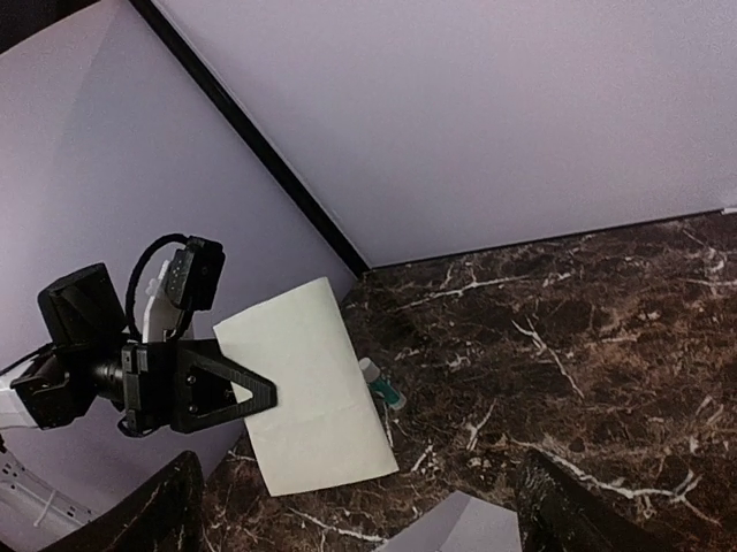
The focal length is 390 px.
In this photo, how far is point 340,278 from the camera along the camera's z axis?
38.11 inches

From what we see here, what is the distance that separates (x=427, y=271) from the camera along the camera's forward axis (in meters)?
0.749

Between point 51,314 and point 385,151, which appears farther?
point 385,151

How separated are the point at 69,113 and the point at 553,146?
0.867m

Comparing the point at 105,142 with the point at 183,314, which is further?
the point at 105,142

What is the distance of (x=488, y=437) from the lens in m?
0.388

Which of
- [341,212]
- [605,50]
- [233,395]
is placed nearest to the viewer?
[233,395]

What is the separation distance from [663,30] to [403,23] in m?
0.354

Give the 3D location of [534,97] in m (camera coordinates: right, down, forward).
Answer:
(0.241, -0.244, 0.462)

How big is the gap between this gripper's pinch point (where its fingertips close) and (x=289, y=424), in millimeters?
157

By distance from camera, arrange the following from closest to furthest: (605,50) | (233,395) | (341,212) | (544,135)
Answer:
(233,395), (605,50), (544,135), (341,212)

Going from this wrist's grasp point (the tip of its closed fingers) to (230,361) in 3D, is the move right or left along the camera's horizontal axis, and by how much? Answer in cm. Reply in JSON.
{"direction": "left", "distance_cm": 8.5}

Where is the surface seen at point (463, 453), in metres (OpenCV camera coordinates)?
(0.116, 0.194, 0.392)

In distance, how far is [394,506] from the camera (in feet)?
1.276

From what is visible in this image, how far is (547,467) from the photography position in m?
0.078

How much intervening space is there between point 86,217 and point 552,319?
78.9 centimetres

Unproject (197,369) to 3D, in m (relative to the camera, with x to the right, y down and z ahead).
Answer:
(-0.114, 0.066, 0.259)

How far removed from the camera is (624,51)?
34.5 cm

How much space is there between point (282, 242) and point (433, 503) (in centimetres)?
65.7

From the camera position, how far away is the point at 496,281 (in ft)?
1.946

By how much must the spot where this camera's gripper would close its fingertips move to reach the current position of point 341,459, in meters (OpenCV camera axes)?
(-0.010, 0.060, 0.131)

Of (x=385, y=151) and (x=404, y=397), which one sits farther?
(x=385, y=151)

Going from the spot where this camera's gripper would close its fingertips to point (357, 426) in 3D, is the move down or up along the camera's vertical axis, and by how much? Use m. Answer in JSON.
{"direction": "down", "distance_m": 0.036}

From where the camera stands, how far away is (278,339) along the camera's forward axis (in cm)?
24.5

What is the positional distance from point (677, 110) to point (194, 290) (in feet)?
1.865

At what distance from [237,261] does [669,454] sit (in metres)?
0.793

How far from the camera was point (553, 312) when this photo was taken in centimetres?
46.4
